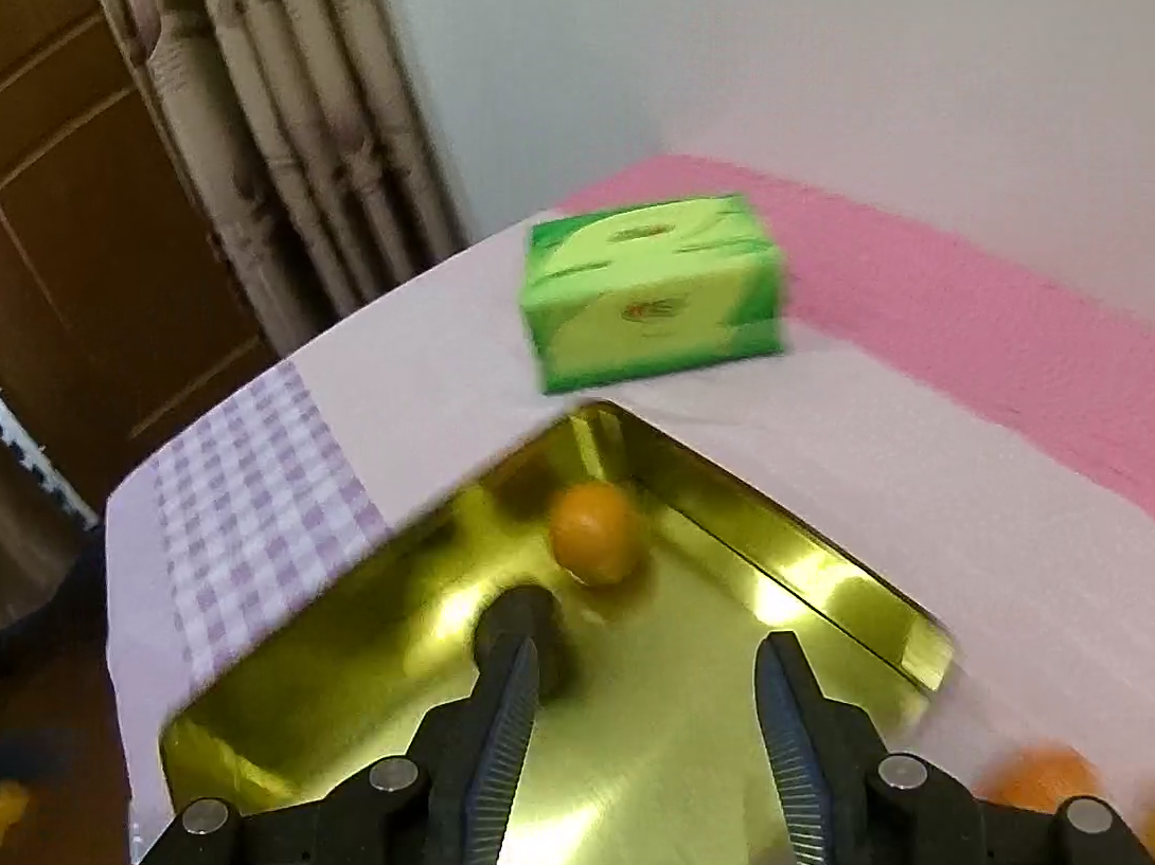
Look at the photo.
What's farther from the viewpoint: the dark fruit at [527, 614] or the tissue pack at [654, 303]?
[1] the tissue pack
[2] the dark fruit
[1]
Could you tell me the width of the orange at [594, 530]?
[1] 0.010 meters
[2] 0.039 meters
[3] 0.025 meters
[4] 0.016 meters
[2]
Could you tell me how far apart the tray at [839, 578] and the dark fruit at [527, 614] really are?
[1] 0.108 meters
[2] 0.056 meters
[1]
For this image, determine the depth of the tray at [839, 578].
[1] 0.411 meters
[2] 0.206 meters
[2]
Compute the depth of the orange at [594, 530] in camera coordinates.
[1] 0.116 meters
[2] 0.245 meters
[2]
